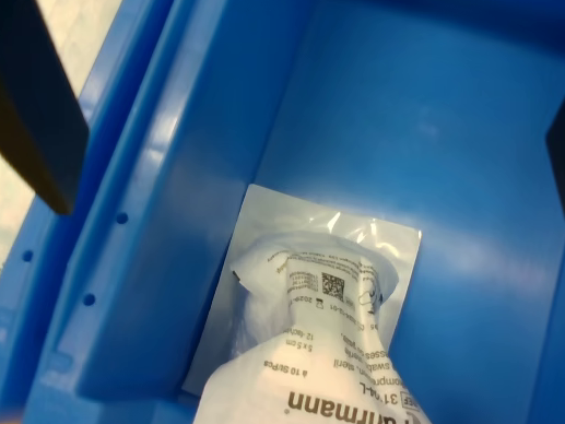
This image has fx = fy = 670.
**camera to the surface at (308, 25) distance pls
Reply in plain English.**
29.7 cm, roughly.

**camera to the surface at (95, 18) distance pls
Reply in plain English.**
29.0 cm, roughly.

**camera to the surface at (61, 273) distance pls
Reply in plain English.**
16.2 cm, roughly.

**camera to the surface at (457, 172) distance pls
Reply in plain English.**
27.2 cm, roughly.

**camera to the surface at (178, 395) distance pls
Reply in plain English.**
23.7 cm, roughly.

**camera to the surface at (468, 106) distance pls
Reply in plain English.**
28.1 cm, roughly.

